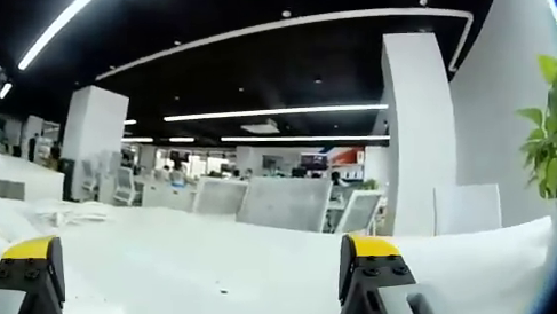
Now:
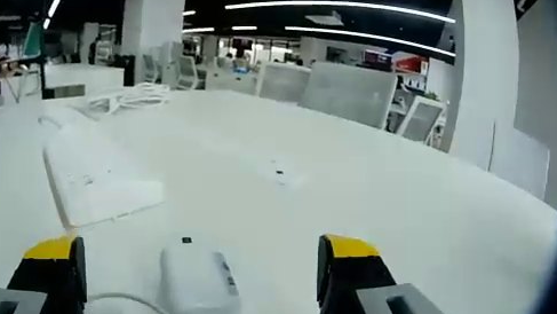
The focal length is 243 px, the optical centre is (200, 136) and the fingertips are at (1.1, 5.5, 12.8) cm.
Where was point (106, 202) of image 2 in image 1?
out of view
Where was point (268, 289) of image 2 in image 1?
out of view
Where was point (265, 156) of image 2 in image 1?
[211, 276]
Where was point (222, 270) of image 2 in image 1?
out of view
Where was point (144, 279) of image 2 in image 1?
out of view
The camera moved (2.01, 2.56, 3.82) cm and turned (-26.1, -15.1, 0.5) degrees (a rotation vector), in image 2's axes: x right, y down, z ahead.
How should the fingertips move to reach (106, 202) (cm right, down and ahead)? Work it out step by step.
Match in image 1: out of view, so can't triangulate
Estimated depth ≈ 18.8 cm
Right of the camera ≈ -7.9 cm
Down from the camera ≈ 5.6 cm
From the fingertips = (right, down, depth) - fingertips = (-7.9, 5.6, 18.8) - (1.1, 5.5, 12.8) = (-9.0, 0.1, 6.0) cm
Between the fingers? no
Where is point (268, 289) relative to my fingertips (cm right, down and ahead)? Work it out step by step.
Match in image 1: out of view, so can't triangulate
Estimated depth ≈ 13.9 cm
Right of the camera ≈ 4.7 cm
Down from the camera ≈ 10.6 cm
From the fingertips = (right, down, depth) - fingertips = (4.7, 10.6, 13.9) - (1.1, 5.5, 12.8) = (3.6, 5.1, 1.1) cm
Between the fingers? no
